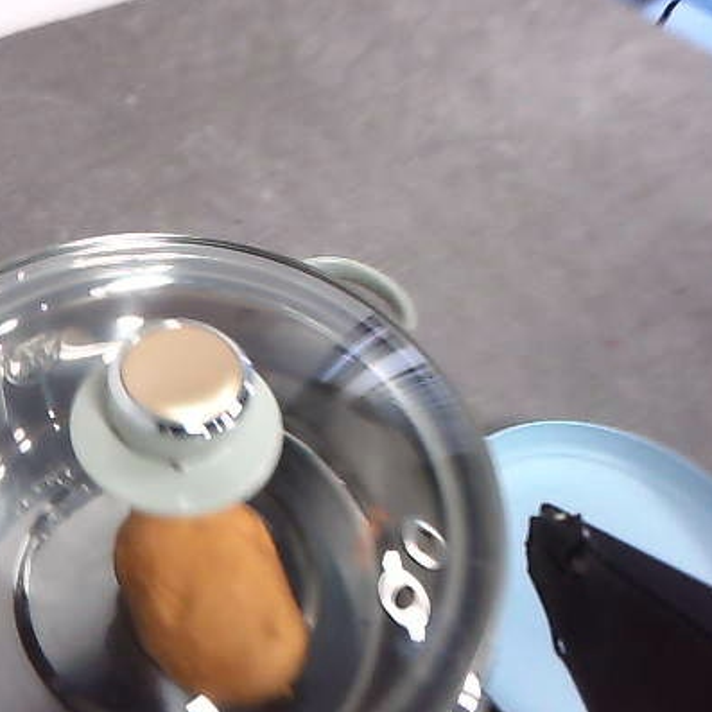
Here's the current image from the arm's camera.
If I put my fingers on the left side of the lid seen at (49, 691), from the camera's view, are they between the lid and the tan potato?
No
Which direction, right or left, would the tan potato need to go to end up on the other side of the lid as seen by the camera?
Left
